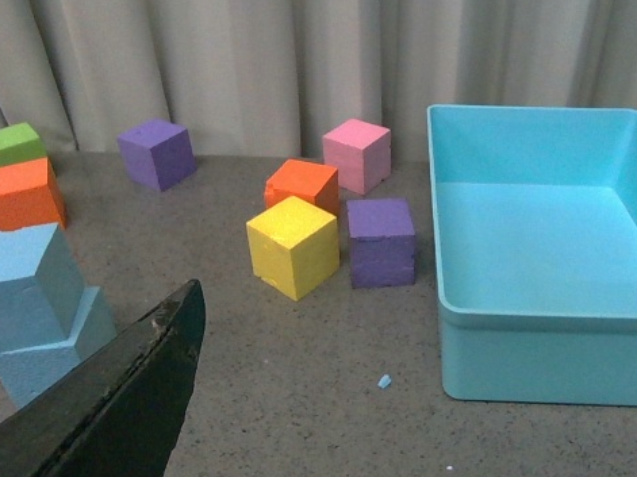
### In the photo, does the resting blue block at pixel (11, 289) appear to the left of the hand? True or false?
True

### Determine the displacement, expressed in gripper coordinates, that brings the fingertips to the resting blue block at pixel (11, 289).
Left: 23.4 cm / down: 16.0 cm / forward: 17.6 cm

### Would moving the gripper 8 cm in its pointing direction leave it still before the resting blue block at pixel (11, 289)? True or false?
True

